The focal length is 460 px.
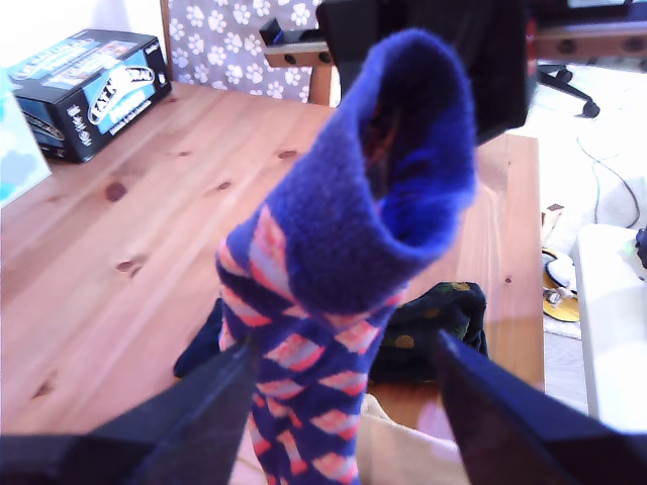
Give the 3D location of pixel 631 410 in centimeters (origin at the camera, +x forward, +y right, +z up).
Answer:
(37.1, 24.4, -13.2)

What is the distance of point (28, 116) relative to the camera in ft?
1.954

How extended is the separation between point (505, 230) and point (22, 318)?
523 mm

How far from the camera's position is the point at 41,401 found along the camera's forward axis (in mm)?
384

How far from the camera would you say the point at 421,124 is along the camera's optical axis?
10.8cm

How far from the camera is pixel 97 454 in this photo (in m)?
0.062

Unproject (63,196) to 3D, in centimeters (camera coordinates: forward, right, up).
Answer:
(58.1, -33.8, 6.5)

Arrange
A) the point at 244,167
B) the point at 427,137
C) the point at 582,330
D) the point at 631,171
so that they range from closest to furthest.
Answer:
1. the point at 427,137
2. the point at 582,330
3. the point at 244,167
4. the point at 631,171

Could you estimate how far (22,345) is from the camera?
1.389 ft

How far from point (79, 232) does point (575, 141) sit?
2178mm

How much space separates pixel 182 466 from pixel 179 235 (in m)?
0.473

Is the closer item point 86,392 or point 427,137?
point 427,137

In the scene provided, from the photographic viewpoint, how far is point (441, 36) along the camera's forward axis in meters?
0.154

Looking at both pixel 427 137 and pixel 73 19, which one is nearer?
pixel 427 137

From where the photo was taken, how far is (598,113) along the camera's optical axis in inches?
90.55

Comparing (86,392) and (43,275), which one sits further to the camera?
(43,275)

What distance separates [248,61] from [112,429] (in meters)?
0.820

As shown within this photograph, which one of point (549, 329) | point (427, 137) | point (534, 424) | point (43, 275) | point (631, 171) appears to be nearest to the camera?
point (534, 424)

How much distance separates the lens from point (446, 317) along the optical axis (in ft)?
1.241

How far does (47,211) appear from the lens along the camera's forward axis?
0.559 m

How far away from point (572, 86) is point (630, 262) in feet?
7.675

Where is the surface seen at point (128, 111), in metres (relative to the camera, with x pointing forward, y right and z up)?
(0.693, -0.304, 0.206)

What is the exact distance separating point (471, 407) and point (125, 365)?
0.379 m
